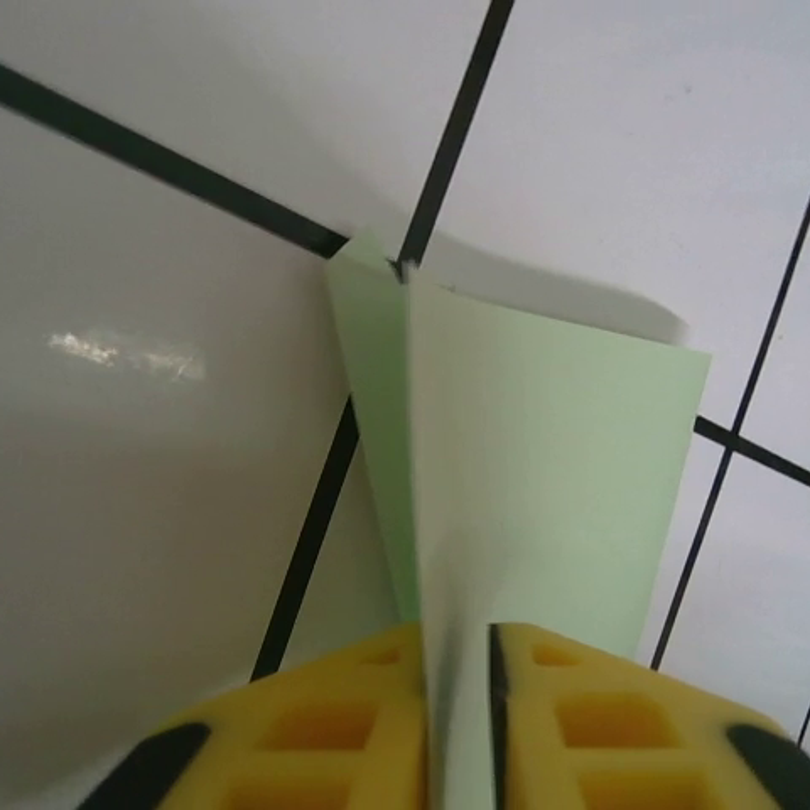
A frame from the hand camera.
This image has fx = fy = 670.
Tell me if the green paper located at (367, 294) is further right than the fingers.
No.

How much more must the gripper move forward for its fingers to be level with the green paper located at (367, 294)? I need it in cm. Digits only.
2.3

